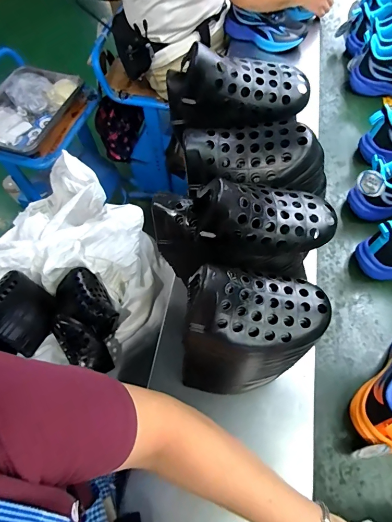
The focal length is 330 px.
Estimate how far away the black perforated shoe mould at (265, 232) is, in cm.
34.4
